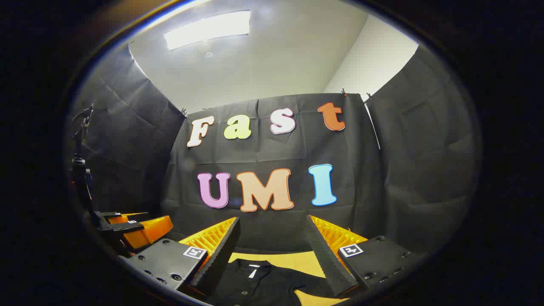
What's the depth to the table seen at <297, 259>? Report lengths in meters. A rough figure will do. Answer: 0.64 m.
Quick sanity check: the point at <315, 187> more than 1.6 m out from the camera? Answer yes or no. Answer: No.
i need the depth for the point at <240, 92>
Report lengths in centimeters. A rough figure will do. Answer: 227 cm.
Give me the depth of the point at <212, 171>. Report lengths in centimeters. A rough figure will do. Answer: 100 cm.
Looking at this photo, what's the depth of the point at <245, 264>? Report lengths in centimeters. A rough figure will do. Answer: 59 cm.
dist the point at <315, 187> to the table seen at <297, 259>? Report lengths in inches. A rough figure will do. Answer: 21 in.
